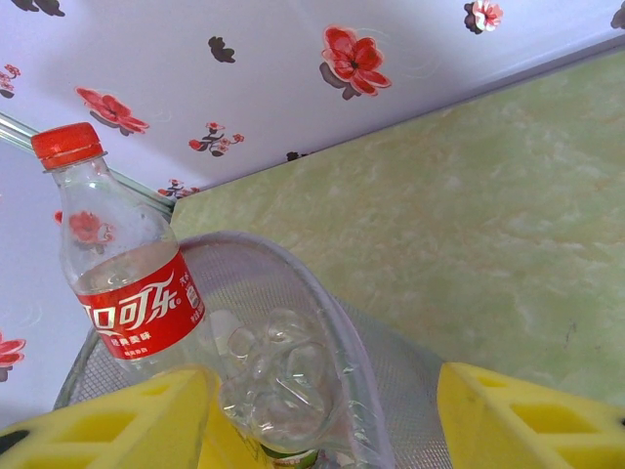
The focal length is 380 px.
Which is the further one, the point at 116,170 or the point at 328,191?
the point at 116,170

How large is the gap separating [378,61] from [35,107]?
1.954 feet

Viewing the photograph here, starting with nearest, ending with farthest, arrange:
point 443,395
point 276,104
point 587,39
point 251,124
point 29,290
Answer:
1. point 443,395
2. point 587,39
3. point 276,104
4. point 251,124
5. point 29,290

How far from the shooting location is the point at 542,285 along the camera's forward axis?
1.200 ft

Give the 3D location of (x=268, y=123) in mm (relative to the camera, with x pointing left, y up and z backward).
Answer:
(77, 182, -621)

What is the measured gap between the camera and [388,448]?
0.441 feet

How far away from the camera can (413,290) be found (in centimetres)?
44.5

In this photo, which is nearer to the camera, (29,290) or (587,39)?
(587,39)

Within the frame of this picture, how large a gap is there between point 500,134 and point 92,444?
1.624ft

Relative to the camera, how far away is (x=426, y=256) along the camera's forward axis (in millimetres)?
452

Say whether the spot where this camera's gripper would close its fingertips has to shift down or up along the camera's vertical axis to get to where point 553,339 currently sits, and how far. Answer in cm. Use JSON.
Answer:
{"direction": "down", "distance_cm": 5.9}

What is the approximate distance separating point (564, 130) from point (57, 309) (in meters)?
0.870

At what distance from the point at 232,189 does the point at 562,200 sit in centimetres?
56.5

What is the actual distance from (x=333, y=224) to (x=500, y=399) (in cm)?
49.4

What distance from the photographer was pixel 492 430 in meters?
0.066

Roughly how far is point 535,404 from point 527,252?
361 mm

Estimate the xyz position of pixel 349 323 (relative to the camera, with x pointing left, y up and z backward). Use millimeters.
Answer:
(-15, -38, -165)

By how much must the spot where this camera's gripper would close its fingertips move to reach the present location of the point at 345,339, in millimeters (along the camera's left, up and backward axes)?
(-10, -6, -62)

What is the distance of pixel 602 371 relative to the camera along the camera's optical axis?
0.315m

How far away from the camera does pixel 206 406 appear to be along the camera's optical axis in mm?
93

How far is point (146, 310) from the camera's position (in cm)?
20.9

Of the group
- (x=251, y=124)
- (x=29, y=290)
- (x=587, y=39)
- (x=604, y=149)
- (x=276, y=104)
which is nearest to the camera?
(x=604, y=149)

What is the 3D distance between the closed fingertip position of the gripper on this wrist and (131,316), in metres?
0.153

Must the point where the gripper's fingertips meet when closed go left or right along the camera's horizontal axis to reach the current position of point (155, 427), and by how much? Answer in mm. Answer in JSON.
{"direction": "left", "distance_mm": 30}

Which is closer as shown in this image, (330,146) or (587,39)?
(587,39)

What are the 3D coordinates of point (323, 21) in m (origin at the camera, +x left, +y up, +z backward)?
(-0.010, 0.252, -0.444)

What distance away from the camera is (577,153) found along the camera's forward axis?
0.391m
